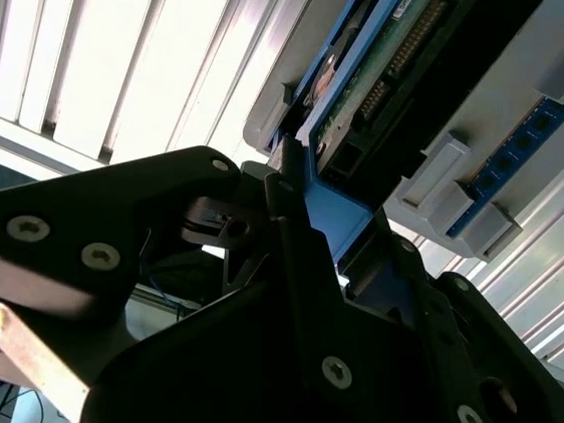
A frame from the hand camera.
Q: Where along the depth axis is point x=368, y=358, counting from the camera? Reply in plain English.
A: The range from the camera to point x=368, y=358 is 0.075 m.
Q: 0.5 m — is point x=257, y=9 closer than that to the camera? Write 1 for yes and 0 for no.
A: 1
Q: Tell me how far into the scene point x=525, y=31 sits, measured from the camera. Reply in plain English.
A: From the viewpoint of this photo, point x=525, y=31 is 0.227 m away.
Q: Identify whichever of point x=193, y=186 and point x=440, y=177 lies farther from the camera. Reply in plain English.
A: Measured from the camera, the farther of point x=193, y=186 and point x=440, y=177 is point x=440, y=177.
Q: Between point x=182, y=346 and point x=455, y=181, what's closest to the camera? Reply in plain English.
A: Between point x=182, y=346 and point x=455, y=181, the one that comes first in depth is point x=182, y=346.
